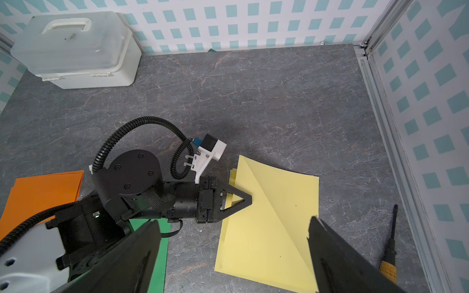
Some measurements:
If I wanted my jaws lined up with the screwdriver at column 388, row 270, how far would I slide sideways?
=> Right by 28.2 centimetres.
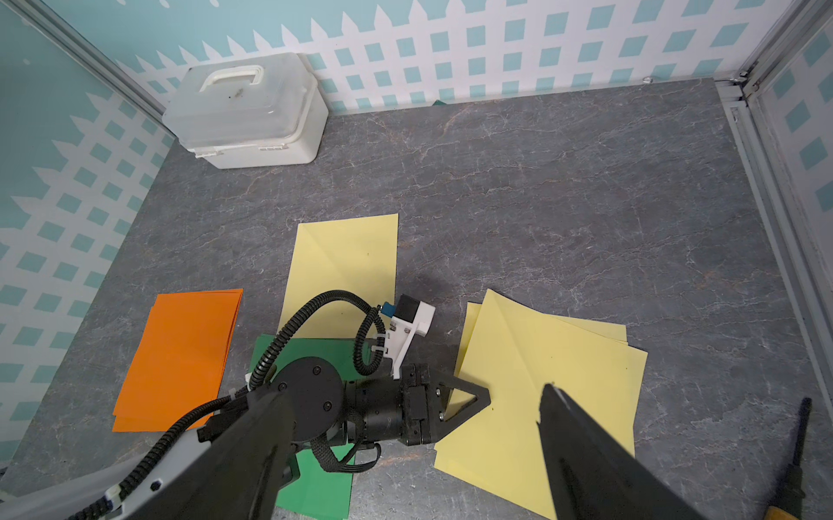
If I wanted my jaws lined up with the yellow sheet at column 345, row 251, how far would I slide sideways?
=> Left by 11.2 centimetres.
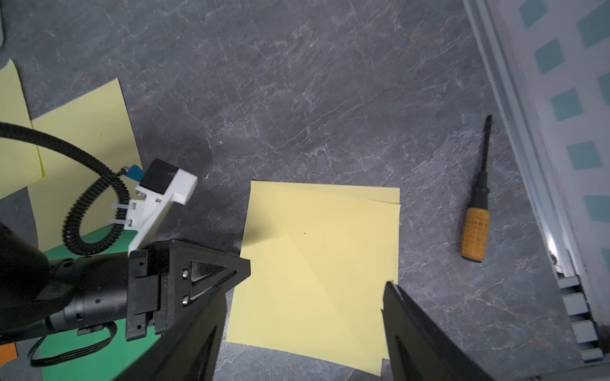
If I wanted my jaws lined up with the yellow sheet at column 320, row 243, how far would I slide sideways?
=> Right by 2.4 centimetres.
